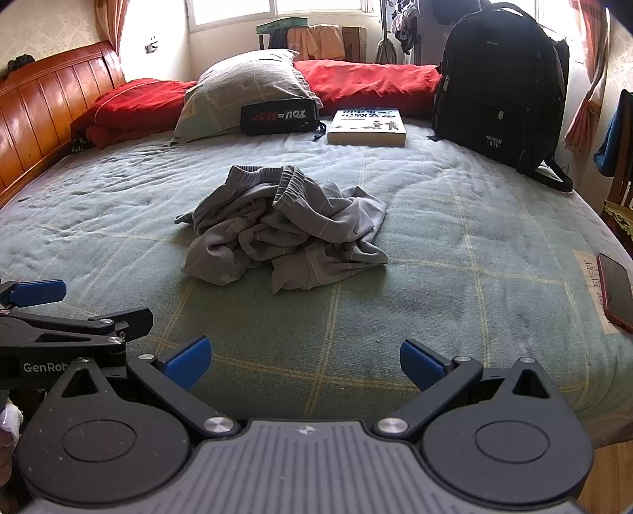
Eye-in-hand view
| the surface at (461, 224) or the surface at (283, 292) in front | the surface at (283, 292) |
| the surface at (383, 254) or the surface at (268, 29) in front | the surface at (383, 254) |
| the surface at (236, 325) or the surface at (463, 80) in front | the surface at (236, 325) |
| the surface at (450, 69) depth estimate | 22 inches |
